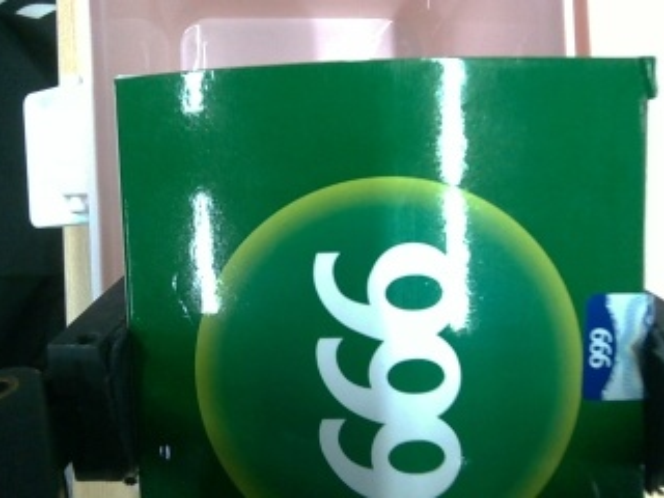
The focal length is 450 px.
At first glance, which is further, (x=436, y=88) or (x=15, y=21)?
(x=15, y=21)

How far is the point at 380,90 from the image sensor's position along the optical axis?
6.3 centimetres

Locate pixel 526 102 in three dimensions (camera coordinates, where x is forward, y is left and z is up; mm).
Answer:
(64, -27, 21)

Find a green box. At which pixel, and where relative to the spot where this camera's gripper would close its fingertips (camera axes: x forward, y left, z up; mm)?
[382,312], offset (-46, 0, -3)

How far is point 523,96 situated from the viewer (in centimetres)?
6.4

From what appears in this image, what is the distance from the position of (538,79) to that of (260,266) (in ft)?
0.157

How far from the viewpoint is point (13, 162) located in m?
0.248

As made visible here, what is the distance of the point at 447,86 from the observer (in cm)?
6.3

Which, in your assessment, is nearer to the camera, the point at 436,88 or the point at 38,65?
the point at 436,88

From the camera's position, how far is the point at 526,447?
70 millimetres

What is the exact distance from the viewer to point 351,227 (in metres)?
0.066

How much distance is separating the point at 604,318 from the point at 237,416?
58mm

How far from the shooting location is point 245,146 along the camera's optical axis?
2.58 inches

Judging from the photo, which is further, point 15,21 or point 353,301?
point 15,21

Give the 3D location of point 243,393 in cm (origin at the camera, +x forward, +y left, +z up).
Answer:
(6.9, 1.4, -2.2)

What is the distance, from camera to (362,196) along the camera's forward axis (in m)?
0.065

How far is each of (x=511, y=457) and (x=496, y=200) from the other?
0.040m

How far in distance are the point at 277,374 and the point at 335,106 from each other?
0.041m
